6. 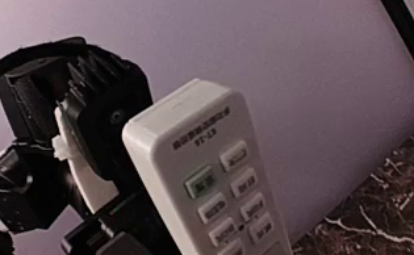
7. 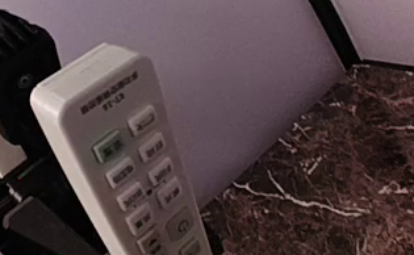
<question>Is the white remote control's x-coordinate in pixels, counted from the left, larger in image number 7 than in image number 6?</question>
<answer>no</answer>
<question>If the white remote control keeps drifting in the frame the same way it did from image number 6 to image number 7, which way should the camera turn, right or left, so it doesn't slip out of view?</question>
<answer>left</answer>
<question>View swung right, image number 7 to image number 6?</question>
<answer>no</answer>
